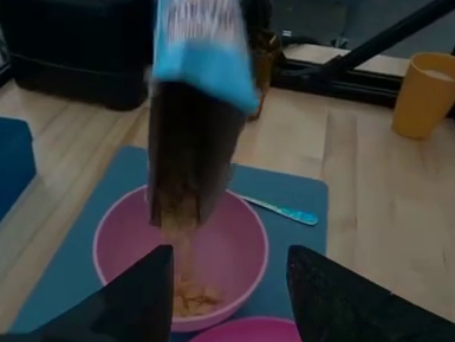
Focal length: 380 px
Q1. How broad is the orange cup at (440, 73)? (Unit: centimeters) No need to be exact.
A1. 7 cm.

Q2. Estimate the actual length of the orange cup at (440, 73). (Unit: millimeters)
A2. 121 mm.

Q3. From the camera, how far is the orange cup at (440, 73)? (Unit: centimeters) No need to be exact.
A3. 54 cm.

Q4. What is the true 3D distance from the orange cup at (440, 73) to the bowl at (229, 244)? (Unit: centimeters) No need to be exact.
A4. 42 cm.

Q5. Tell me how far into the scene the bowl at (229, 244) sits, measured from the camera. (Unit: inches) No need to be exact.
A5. 15 in.

